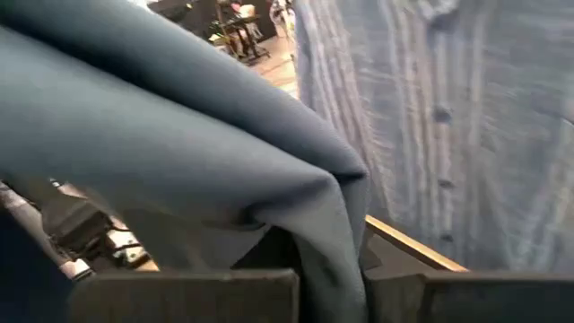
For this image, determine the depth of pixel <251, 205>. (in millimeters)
Looks like 72 mm.
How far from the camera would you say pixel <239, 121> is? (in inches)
About 2.8 in.
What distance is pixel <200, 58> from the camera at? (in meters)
That's 0.068 m.
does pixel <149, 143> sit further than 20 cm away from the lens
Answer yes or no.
No
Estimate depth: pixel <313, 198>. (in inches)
Approximately 2.8 in.
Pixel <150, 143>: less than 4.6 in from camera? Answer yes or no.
Yes
